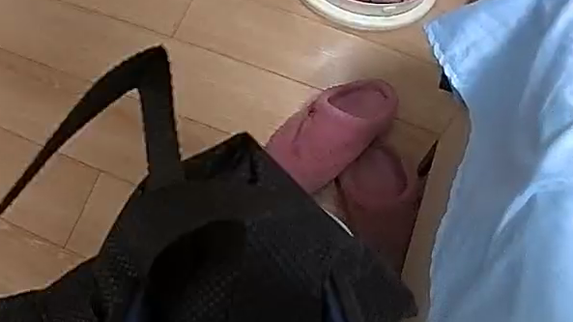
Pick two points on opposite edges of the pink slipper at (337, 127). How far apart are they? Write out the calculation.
Actual size ≈ 9.9 cm
Opposite edges: (312, 100), (361, 154)
Apparent size = √((361 − 312)² + (154 − 100)²) = 73 px
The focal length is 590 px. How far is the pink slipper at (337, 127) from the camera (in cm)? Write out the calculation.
Depth = focal length × actual size / apparent size = 590 × 9.9 / 73 = 80.0 cm
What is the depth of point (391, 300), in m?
0.135
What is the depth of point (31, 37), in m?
0.933
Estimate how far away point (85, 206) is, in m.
0.819
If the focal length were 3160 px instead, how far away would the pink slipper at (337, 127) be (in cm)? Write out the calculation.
Depth = focal length × actual size / apparent size = 3160 × 9.9 / 73 = 428.5 cm
